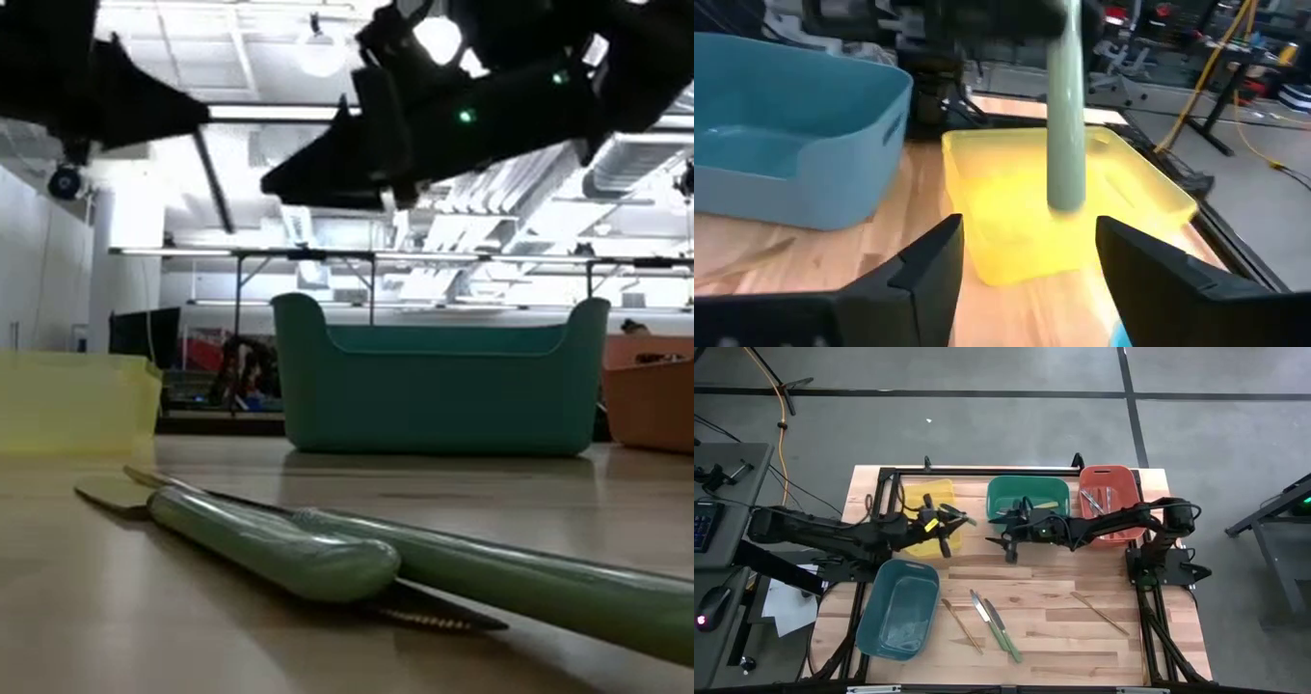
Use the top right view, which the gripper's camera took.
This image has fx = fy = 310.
**Question:** Which way is the pale-handled utensil near [1065, 126], left or right of the gripper jaws? Use a full sentence.
**Answer:** To reach the pale-handled utensil near [1065, 126], the hand has to go right.

**Question:** How far ahead of the fingertips, along the gripper's axis, is the pale-handled utensil near [1065, 126] in mm? Use a full sentence.
**Answer:** The gripper's remaining advance to be level with the pale-handled utensil near [1065, 126] is 40 millimetres.

**Question:** For the tool to point directly at the pale-handled utensil near [1065, 126], does it move up or down in the camera picture? Use a full sentence.
**Answer:** Going by the hand-eye camera, the hand must shift toward the pale-handled utensil near [1065, 126] up.

